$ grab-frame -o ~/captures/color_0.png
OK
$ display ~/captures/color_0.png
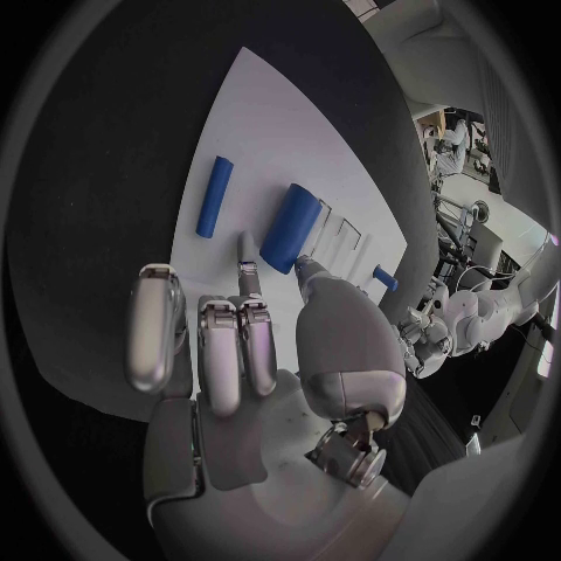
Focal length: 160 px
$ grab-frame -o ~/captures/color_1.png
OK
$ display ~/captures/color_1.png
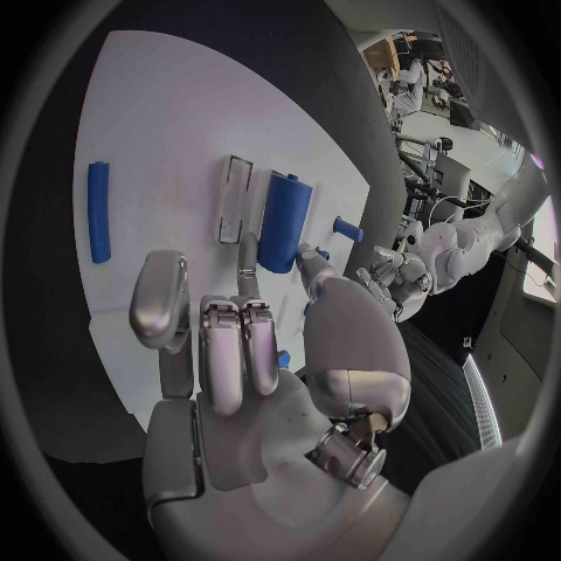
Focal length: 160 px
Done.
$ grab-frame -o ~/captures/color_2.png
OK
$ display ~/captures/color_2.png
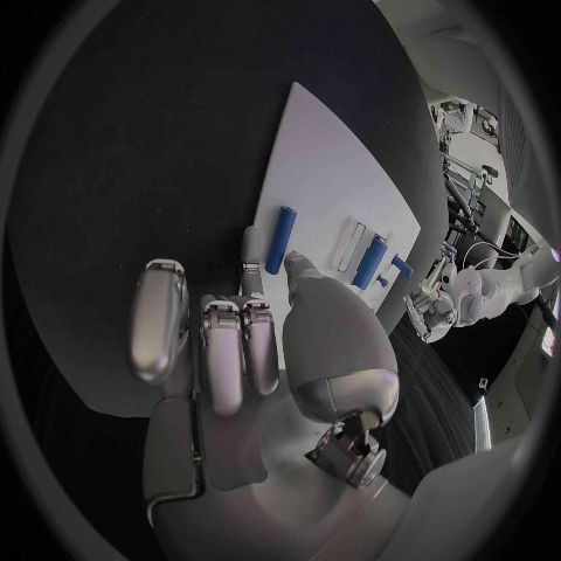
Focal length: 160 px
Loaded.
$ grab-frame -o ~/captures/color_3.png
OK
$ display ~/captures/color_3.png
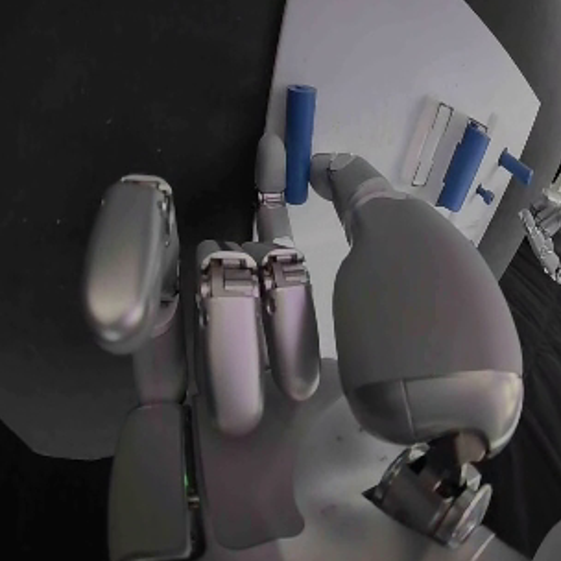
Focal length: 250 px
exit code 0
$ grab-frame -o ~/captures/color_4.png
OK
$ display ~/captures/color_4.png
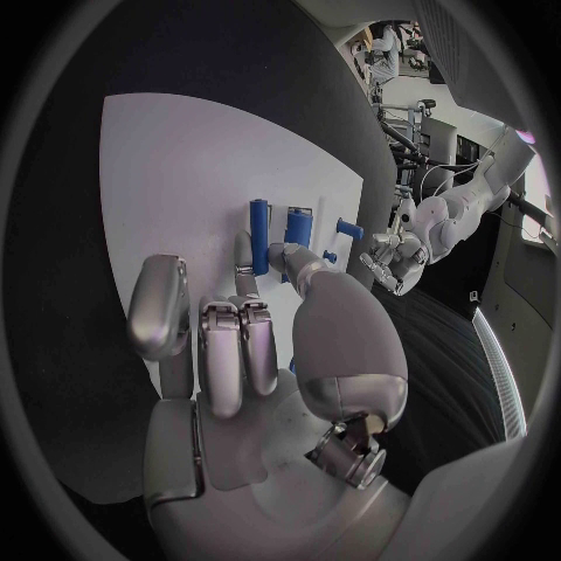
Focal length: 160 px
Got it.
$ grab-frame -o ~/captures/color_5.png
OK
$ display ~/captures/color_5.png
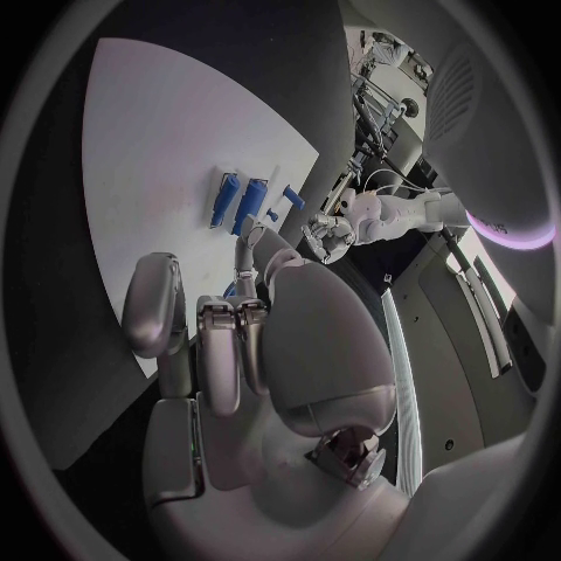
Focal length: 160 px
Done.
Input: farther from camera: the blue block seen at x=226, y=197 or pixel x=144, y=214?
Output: blue block seen at x=226, y=197
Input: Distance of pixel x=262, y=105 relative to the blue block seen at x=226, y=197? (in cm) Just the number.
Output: 8.5
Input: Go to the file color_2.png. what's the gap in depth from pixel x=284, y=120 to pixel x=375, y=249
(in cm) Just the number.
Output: 8.2
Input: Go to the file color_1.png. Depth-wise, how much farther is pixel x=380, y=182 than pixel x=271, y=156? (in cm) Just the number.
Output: 16.9
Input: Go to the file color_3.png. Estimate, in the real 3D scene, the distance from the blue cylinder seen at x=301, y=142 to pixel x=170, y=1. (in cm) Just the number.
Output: 8.1
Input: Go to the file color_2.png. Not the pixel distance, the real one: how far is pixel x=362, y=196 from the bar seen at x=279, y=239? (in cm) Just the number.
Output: 11.7
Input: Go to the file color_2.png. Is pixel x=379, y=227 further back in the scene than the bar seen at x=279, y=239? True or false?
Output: true
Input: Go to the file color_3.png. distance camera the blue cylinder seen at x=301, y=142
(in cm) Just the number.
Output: 11.3
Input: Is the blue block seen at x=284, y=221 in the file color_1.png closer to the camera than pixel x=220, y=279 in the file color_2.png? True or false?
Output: true
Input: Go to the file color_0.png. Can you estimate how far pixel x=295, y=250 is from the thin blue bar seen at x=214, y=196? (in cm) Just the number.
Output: 7.4
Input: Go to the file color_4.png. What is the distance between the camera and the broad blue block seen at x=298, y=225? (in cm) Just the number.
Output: 14.6
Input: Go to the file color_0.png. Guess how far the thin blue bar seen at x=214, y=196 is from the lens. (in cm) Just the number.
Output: 10.3
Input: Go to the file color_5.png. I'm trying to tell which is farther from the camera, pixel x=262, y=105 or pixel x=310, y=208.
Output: pixel x=310, y=208
